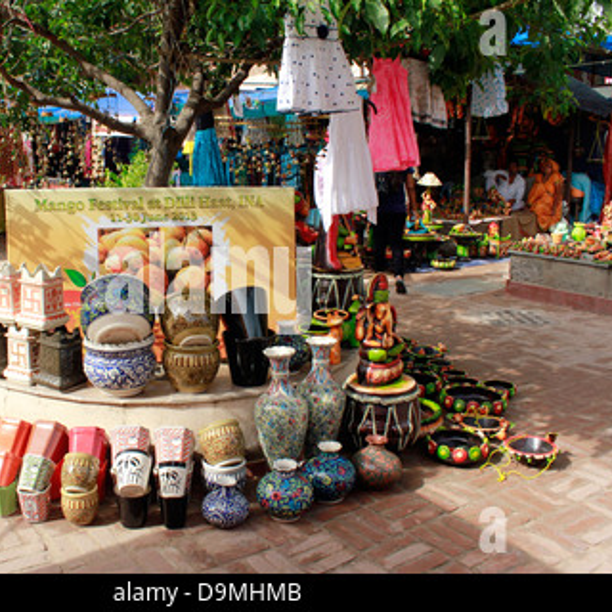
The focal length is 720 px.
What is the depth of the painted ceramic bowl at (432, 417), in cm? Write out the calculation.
Edge pixels: (425, 398), (424, 437)
Physical size ≈ 28.6 cm
Size in the image = sqrt((425 - 424)^2 + (437 - 398)^2) = 39 px
Distance = focal length * physical size / size in the image = 720 * 28.6 / 39 = 528.0 cm
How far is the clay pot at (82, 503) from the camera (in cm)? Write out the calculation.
Edge pixels: (81, 489), (81, 526)
Physical size ≈ 20.9 cm
Size in the image = 526 - 489 = 37 px
Distance = focal length * physical size / size in the image = 720 * 20.9 / 37 = 406.7 cm
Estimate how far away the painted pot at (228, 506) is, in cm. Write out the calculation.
Edge pixels: (225, 477), (225, 529)
Physical size ≈ 29.3 cm
Size in the image = 529 - 477 = 52 px
Distance = focal length * physical size / size in the image = 720 * 29.3 / 52 = 405.7 cm
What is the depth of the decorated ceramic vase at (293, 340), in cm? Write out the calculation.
Edge pixels: (292, 320), (292, 371)
Physical size ≈ 36.4 cm
Size in the image = 371 - 320 = 51 px
Distance = focal length * physical size / size in the image = 720 * 36.4 / 51 = 513.9 cm
